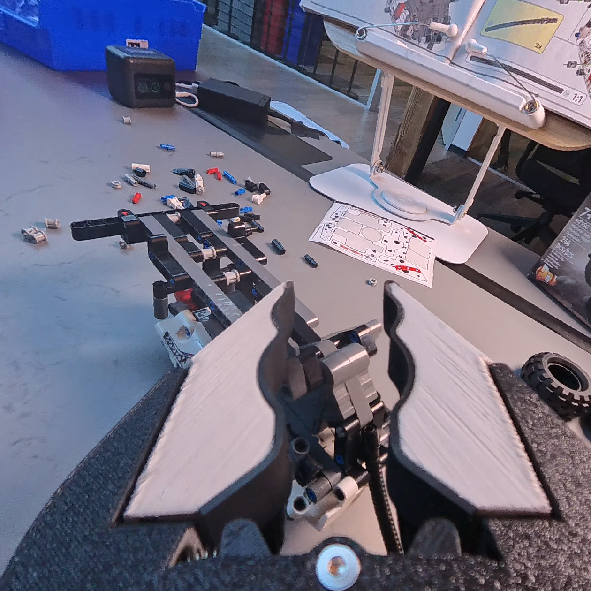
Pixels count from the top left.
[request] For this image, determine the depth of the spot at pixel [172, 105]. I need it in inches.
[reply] 23.3 inches.
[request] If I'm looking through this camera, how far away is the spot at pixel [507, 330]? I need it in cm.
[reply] 34.1 centimetres.
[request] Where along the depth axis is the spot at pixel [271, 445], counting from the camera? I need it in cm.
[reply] 7.2 centimetres.
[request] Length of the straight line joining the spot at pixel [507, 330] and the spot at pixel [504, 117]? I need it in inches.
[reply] 8.1 inches.
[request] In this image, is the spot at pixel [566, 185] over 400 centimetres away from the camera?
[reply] Nope.
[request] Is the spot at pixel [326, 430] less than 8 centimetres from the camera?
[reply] Nope.
